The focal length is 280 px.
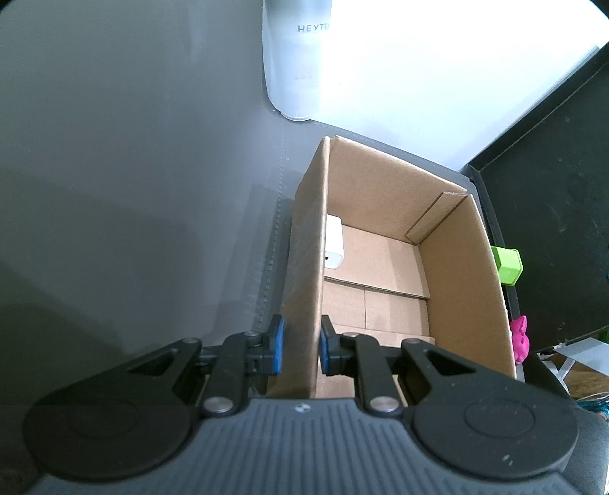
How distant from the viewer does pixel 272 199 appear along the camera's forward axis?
22.2 cm

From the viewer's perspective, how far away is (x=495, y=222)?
1.146 ft

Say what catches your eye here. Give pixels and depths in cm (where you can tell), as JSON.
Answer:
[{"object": "frosted bottle", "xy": [295, 61], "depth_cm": 20.9}, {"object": "cardboard box", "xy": [461, 289], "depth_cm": 19.8}, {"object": "pink toy", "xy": [520, 339], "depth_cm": 25.7}, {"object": "white adapter", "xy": [334, 244]}, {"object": "grey bench", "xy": [133, 229]}, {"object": "green cube", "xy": [508, 265]}]

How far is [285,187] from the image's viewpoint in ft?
0.758

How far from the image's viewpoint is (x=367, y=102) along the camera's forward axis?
0.296 metres

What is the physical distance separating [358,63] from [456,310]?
0.855 ft

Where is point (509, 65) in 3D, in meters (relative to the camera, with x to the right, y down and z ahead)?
(0.230, -0.228, 0.215)

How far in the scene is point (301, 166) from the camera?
0.811 ft

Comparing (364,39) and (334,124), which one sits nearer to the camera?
(364,39)

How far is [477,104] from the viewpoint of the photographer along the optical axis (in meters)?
0.279

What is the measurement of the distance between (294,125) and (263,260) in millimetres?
154

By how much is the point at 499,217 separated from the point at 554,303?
0.159 metres

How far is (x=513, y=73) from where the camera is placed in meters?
0.223

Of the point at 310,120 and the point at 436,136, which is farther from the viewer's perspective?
the point at 436,136

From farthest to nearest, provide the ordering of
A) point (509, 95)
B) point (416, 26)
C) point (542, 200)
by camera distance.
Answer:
point (542, 200), point (509, 95), point (416, 26)

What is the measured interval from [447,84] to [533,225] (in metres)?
0.221

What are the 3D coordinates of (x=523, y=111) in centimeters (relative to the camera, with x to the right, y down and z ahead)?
(28.4, -20.1, 27.0)

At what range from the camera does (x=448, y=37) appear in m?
0.206
